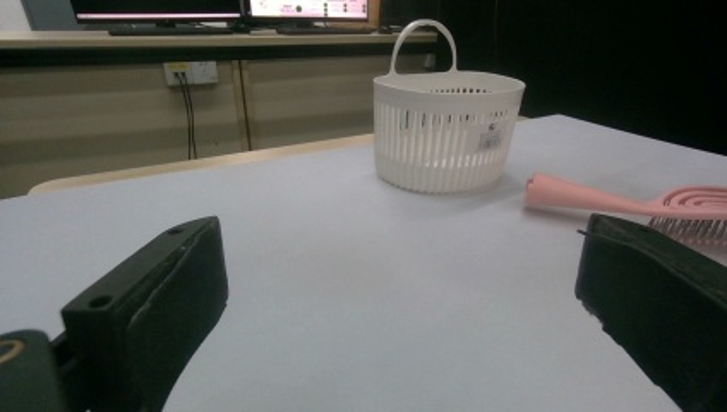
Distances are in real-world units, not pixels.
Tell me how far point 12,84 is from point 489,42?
1567 millimetres

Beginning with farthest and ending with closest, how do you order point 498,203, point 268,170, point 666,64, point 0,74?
point 0,74 > point 666,64 > point 268,170 > point 498,203

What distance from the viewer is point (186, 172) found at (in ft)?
1.327

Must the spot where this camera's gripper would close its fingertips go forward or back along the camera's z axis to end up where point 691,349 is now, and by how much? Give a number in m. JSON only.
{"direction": "back", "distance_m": 0.052}

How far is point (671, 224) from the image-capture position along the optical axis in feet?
1.010

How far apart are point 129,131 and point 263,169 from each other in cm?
112.5

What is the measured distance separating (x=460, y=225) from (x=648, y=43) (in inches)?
35.58

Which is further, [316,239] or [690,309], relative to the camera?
[316,239]

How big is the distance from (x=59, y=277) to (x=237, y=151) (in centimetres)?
130.8

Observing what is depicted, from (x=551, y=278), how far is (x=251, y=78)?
1388 mm

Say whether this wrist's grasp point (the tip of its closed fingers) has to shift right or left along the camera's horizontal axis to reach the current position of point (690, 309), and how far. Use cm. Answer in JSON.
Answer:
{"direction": "right", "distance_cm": 4.4}

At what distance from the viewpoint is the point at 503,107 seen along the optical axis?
1.123 feet

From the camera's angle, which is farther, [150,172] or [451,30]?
[451,30]

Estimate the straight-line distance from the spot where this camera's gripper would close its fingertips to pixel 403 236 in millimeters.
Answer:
194

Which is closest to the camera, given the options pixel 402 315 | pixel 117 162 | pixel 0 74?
pixel 402 315

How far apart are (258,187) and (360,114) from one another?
1377 mm

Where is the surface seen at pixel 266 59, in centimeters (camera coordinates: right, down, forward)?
(-36.1, -54.0, 136.6)

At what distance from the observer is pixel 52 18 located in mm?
3055

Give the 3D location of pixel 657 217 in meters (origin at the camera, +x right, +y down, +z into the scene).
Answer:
(0.238, 0.009, 0.300)

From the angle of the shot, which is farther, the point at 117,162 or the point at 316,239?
the point at 117,162

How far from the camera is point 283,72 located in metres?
1.458

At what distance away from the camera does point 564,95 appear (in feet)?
3.689

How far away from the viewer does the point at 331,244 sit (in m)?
0.291

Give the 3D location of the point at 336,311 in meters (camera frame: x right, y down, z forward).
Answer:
(-0.017, 0.065, 0.228)

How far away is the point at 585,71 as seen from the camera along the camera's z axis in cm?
104.4

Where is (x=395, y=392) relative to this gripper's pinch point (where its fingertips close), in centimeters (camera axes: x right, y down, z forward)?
(0.5, 8.3, 6.7)

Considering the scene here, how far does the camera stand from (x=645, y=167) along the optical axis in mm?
447
